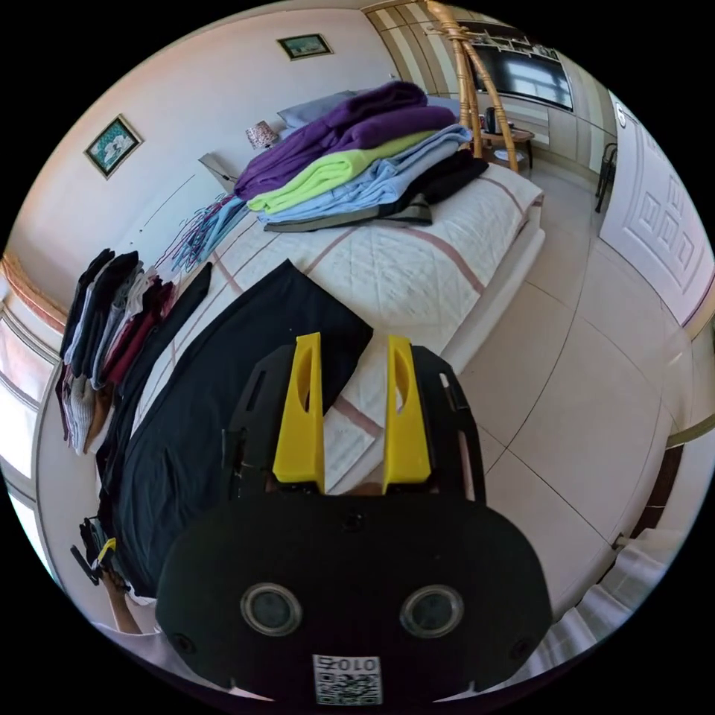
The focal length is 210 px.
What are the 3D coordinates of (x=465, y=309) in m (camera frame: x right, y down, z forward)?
(0.111, -0.058, 0.194)

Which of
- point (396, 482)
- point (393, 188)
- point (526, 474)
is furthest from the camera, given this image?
point (526, 474)

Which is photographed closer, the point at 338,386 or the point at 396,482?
the point at 396,482

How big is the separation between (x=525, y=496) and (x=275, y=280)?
859mm

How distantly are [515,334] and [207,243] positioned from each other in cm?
116.2

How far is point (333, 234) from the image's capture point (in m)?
0.249

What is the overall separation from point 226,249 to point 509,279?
0.638 meters

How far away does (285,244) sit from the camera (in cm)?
29.7

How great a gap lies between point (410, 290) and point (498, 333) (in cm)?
71.8

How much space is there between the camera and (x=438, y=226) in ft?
0.621

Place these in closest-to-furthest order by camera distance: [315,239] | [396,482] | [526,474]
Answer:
[396,482]
[315,239]
[526,474]

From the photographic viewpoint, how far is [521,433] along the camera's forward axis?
54.2 cm

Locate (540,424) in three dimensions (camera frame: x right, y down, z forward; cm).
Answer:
(61.3, 19.6, 52.3)

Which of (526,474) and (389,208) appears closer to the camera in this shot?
(389,208)

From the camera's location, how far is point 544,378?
1.860 feet

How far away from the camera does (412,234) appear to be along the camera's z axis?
0.640 ft

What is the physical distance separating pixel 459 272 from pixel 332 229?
0.184 m

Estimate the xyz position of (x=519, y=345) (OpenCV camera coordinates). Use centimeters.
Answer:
(61.2, -7.7, 64.8)

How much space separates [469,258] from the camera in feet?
0.611

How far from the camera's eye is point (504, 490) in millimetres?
498

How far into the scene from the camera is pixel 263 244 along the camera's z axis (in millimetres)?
344

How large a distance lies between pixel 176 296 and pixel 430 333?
732 millimetres

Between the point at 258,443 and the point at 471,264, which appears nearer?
the point at 258,443
